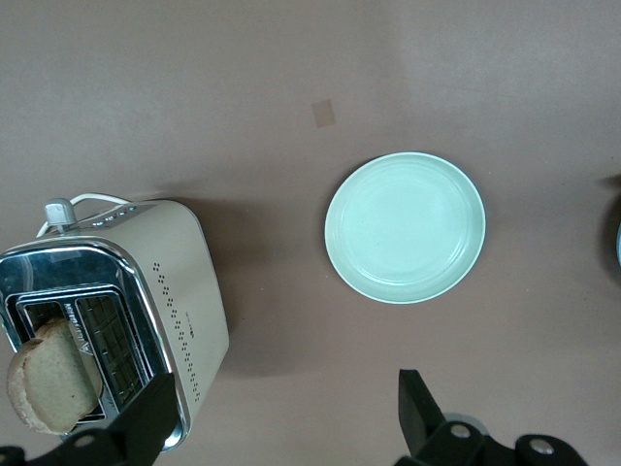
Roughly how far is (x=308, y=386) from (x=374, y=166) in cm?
35.2

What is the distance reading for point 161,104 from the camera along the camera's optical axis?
0.461 metres

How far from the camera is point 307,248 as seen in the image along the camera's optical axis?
510mm

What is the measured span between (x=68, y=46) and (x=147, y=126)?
4.95 inches

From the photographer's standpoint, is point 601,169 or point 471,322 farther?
point 471,322

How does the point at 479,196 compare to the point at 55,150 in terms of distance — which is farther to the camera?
the point at 55,150

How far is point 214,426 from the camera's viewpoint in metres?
0.619

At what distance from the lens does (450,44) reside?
42.4cm

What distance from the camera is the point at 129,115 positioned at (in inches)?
18.36

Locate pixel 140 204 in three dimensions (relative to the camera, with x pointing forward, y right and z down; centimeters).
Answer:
(47.5, -22.0, -4.2)

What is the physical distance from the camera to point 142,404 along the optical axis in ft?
0.404

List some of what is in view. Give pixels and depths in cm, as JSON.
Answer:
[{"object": "bread slice", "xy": [49, 379], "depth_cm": 35.0}, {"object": "toaster", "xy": [166, 292], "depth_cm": 37.6}]

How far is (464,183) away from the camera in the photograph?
0.454 metres

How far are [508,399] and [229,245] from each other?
482mm

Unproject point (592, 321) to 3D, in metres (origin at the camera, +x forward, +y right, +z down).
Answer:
(0.523, 0.392, 0.119)

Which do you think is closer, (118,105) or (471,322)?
(118,105)

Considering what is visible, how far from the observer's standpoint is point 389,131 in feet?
1.501

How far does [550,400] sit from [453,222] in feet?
1.102
